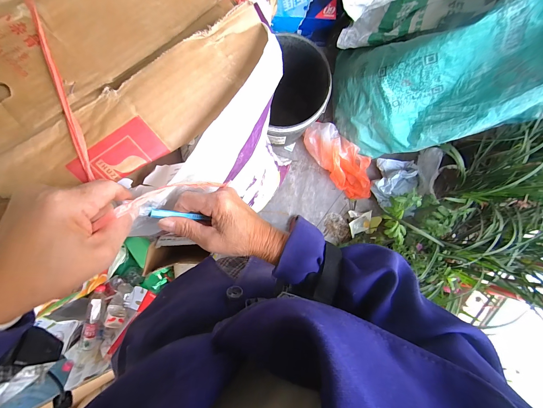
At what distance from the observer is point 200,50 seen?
0.24 m

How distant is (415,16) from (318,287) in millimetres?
942

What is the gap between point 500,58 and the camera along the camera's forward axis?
68.4 centimetres

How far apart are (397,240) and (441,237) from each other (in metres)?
0.17

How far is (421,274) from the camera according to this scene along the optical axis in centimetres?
86.8

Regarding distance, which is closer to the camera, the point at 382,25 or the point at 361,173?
the point at 382,25

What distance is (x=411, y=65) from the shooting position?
79.7 centimetres

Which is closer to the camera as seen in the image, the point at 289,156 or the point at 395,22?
the point at 395,22

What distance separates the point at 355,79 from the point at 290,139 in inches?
13.88

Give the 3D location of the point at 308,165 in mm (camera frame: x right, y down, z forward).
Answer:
(177, -181, 1167)

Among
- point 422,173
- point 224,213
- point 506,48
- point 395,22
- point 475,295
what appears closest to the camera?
point 224,213

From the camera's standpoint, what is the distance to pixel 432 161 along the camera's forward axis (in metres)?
1.03

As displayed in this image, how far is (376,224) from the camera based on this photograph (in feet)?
3.73

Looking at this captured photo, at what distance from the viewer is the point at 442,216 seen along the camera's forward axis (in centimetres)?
86.9

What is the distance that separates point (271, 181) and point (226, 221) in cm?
81.2

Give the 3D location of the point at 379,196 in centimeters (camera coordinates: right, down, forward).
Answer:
(50.2, -3.3, 114.9)

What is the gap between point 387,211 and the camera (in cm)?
111.7

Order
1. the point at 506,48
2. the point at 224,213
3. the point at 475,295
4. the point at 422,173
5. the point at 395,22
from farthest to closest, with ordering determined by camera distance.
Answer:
1. the point at 475,295
2. the point at 422,173
3. the point at 395,22
4. the point at 506,48
5. the point at 224,213

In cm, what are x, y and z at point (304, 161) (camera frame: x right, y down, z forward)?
(15.7, -20.1, 116.1)

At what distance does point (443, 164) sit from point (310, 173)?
0.54 m

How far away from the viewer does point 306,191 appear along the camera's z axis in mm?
1233

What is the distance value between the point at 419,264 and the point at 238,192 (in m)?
0.74
